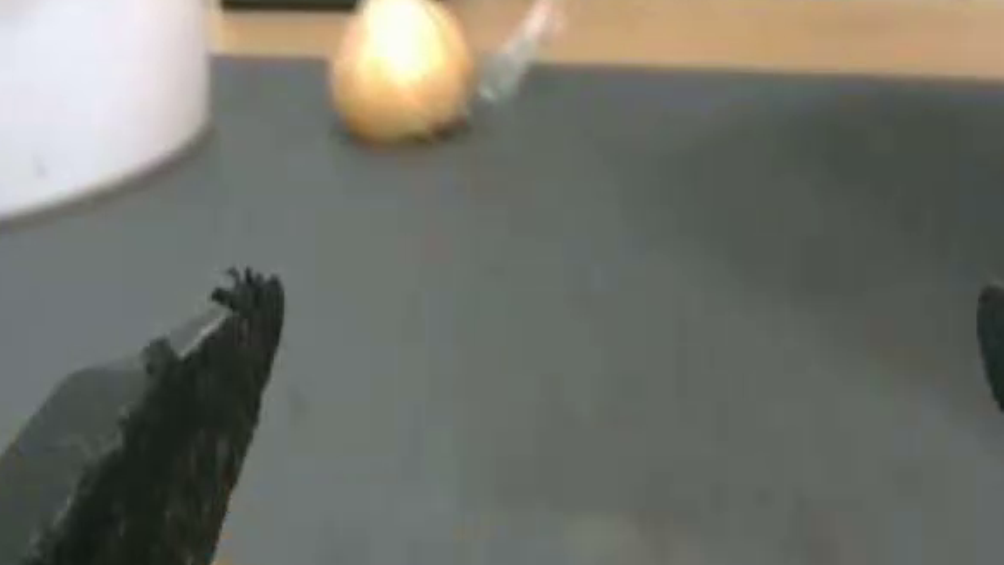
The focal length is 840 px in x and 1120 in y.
<question>Jaw opening for the beige ball? Give it in inches. Reply in plain English.</question>
<answer>That'd be about 3 inches.</answer>
<question>Depth reading at the beige ball? Give it in inches. Reply in plain English.</question>
<answer>Depth: 17 inches.</answer>
